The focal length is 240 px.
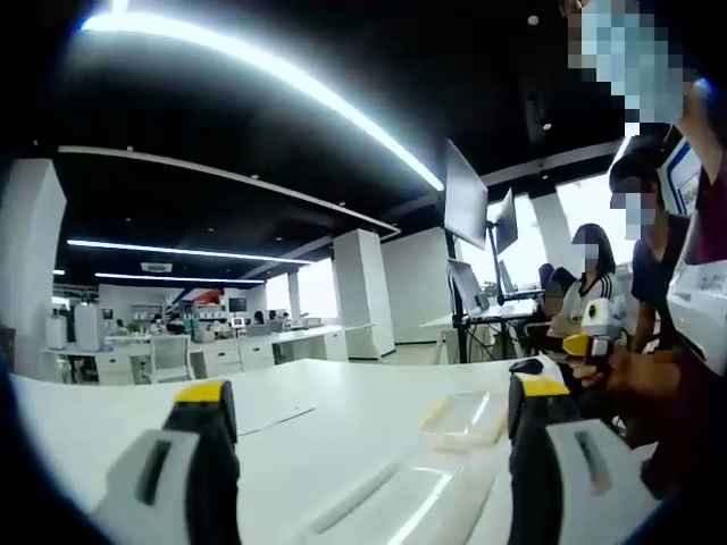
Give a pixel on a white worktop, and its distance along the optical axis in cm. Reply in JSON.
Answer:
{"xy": [341, 397], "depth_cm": 59.7}

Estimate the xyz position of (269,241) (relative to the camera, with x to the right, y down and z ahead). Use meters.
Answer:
(-2.026, -0.612, 4.597)

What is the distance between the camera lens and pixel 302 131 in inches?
84.13

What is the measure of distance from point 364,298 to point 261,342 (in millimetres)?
2344

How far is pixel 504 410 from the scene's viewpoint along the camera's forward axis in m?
0.347

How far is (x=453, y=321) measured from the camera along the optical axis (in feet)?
3.167

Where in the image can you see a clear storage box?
(467, 418)

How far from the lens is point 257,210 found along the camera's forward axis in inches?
133.49

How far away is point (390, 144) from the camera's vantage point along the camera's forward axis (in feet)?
7.373

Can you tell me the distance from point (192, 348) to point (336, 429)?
7.957 ft

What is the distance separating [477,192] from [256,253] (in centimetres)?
502.2

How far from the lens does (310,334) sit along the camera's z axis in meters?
3.100

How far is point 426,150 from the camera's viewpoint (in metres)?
2.784

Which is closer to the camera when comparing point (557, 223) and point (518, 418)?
point (518, 418)

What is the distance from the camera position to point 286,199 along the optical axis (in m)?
3.321

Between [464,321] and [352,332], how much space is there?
377.4 cm

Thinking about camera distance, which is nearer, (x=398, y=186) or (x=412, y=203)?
(x=398, y=186)

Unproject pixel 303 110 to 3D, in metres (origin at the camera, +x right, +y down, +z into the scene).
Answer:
(-0.620, -1.535, 1.859)

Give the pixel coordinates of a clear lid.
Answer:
[386,500]

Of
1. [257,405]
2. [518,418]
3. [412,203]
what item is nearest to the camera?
[518,418]

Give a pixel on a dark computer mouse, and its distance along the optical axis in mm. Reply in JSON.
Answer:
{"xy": [526, 366], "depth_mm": 486}
